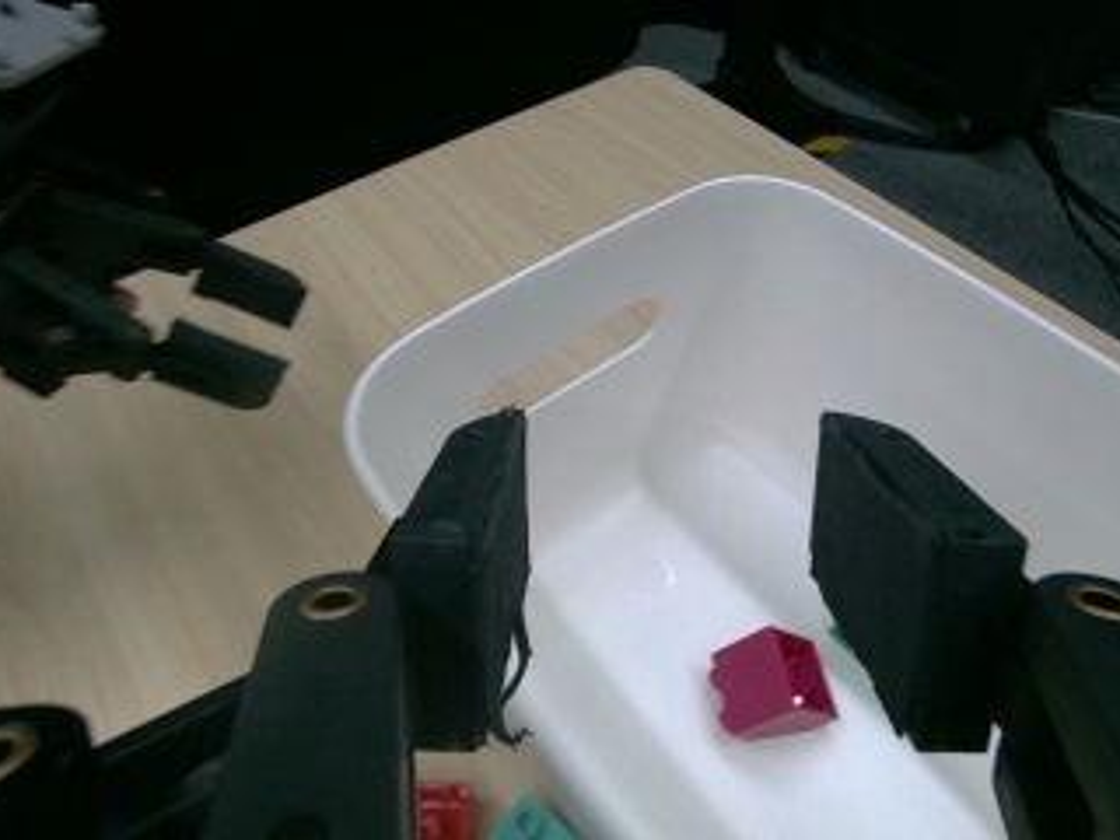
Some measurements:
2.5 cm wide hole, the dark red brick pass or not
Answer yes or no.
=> no
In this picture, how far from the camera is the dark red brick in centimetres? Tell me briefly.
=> Its depth is about 27.4 cm.
